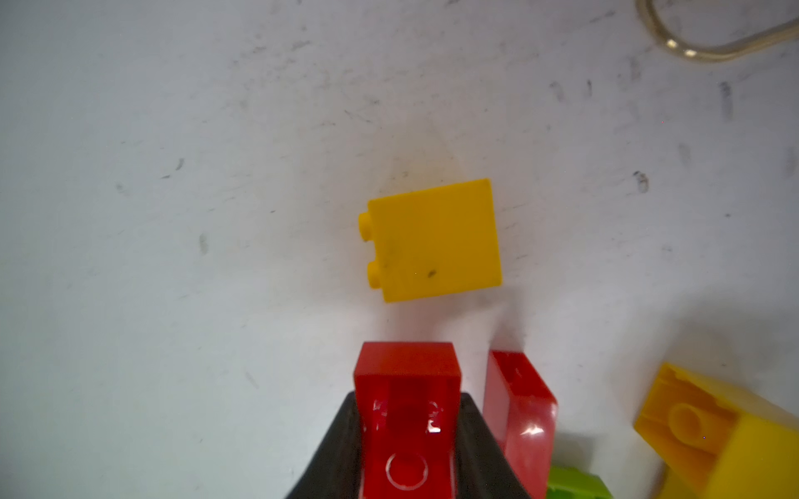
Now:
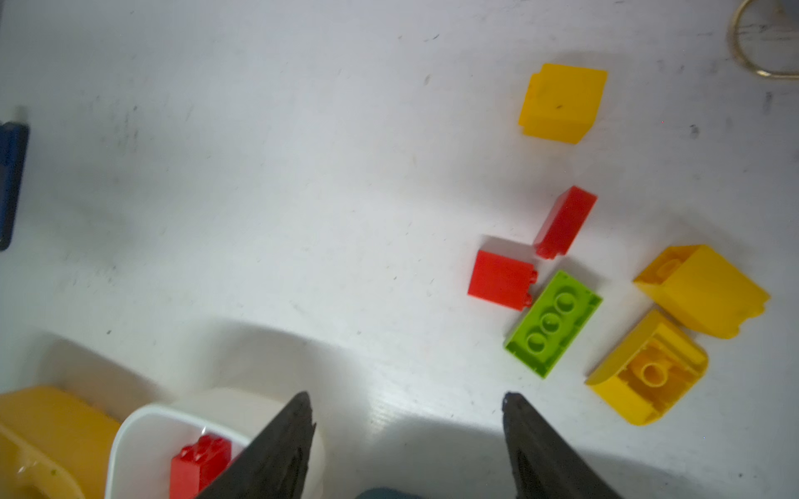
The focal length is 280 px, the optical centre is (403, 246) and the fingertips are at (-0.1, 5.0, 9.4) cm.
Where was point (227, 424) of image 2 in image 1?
out of view
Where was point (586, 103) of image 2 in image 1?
[476, 249]
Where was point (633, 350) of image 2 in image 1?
out of view
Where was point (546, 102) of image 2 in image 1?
[405, 272]
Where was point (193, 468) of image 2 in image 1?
out of view
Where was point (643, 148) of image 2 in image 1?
[580, 233]
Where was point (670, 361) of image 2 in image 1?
out of view
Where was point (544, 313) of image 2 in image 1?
out of view
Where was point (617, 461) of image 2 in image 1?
out of view
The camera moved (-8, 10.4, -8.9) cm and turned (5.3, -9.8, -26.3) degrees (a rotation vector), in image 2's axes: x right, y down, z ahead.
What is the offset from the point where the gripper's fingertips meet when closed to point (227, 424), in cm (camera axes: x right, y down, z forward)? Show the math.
In image 1: out of view, so can't triangulate
Depth ≈ 19.7 cm
Right of the camera ≈ -12.5 cm
Down from the camera ≈ 11.7 cm
From the fingertips = (right, down, depth) - fingertips = (-12.5, 11.7, 19.7) - (-0.1, 5.0, 9.4) = (-12.4, 6.7, 10.3) cm
Between the fingers? no
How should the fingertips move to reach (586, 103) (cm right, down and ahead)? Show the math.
In image 1: (476, 249)
Lens distortion: small
Without the rotation = (476, 249) rotated by (-5.3, 9.8, 26.3) degrees = (514, 321)
Shift in y = 321 - 103 = 218 px
Pixels from centre = 321 - 246 = 75 px
Depth = (focal length × move down - pixels from centre × move ahead) / shift = (280 × 10.4 - 75 × (-8.9)) / 218 = (2912 - (-667.5)) / 218 = 3579.5 / 218 = 16.4 cm
Right of the camera ≈ 10.7 cm
Down from the camera ≈ -7.9 cm
From the fingertips = (right, down, depth) - fingertips = (10.7, -7.9, 16.4) - (-0.1, 5.0, 9.4) = (10.8, -12.9, 7.0) cm
Between the fingers? no
